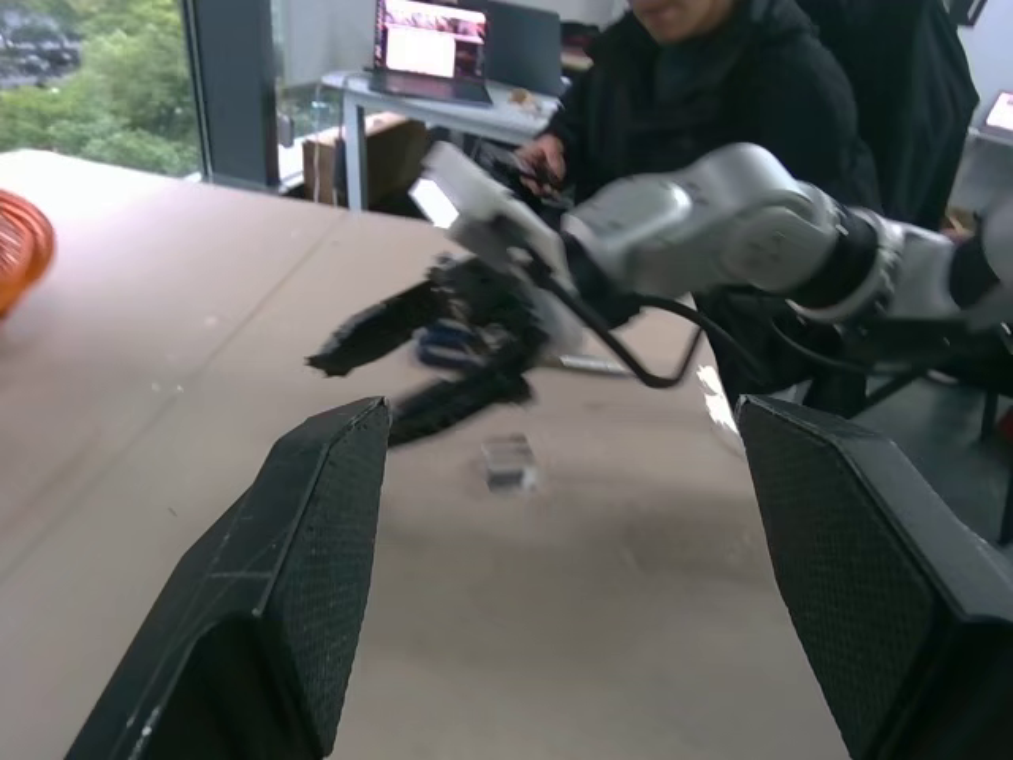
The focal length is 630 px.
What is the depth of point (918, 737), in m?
0.062
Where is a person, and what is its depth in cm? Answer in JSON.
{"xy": [713, 78], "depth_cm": 85.5}
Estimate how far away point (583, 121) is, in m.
1.056
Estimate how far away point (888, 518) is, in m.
0.065
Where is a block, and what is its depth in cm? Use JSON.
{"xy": [507, 463], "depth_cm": 35.8}
